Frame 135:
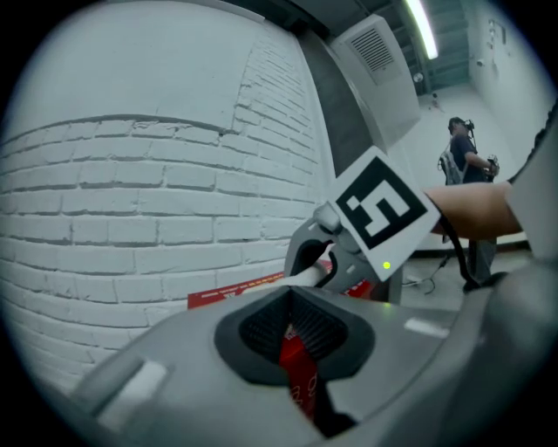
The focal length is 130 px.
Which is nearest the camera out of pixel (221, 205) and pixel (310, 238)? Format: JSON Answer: {"estimate": "pixel (310, 238)"}
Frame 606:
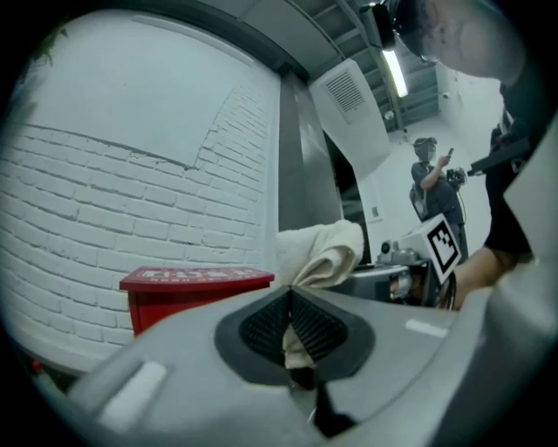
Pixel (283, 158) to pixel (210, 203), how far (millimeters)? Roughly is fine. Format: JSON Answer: {"estimate_mm": 533}
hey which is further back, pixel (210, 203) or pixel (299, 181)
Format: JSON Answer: {"estimate": "pixel (299, 181)"}
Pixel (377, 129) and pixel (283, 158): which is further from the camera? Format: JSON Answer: {"estimate": "pixel (377, 129)"}
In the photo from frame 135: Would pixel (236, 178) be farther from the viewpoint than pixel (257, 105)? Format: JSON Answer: {"estimate": false}
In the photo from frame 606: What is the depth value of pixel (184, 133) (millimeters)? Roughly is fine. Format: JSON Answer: {"estimate_mm": 456}
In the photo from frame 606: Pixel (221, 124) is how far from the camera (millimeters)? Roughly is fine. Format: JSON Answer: {"estimate_mm": 609}
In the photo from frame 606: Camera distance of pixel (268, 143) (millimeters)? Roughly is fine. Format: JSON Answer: {"estimate_mm": 858}
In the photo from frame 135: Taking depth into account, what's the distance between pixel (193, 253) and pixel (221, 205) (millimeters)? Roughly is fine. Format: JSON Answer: {"estimate_mm": 130}
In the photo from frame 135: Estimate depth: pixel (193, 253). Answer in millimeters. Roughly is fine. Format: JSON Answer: {"estimate_mm": 260}
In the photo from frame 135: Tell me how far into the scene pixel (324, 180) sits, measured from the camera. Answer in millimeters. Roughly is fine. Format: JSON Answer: {"estimate_mm": 556}
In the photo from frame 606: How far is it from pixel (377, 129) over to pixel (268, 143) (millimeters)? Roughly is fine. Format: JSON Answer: {"estimate_mm": 2348}
